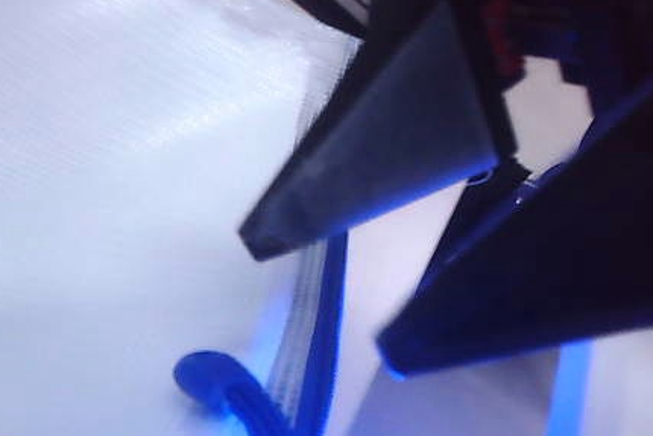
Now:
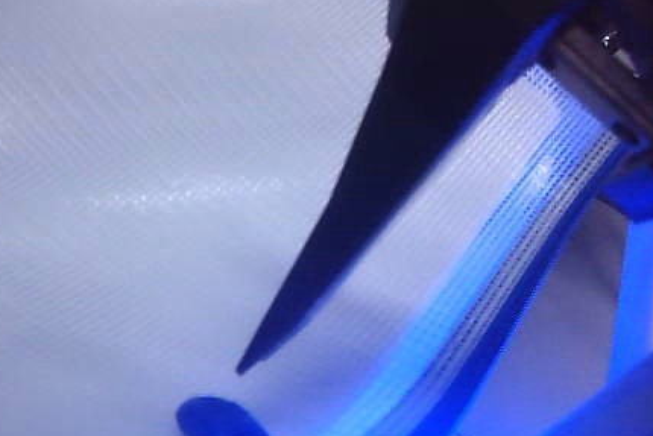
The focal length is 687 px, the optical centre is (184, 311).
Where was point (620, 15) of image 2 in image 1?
moved
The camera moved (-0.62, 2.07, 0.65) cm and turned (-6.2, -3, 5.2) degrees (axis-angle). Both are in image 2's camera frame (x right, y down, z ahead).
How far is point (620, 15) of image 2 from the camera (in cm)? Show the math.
In image 1: it moved, so can't triangulate
Depth by eye ≈ 11.1 cm
